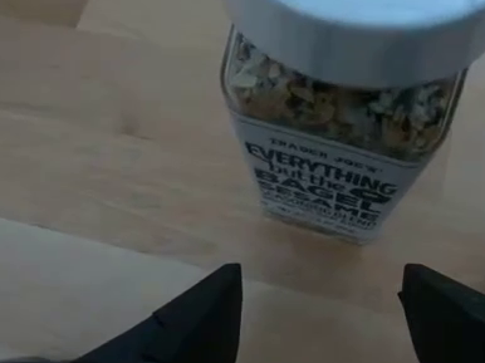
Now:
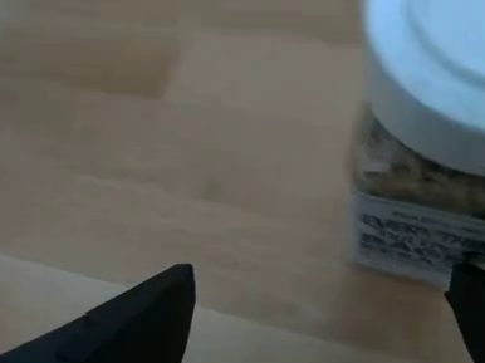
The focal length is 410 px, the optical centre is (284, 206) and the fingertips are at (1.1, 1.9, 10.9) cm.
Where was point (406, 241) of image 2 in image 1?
[296, 177]
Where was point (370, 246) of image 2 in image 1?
[267, 185]
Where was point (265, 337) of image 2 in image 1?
[188, 277]
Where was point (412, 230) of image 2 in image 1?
[297, 162]
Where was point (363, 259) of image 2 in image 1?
[265, 199]
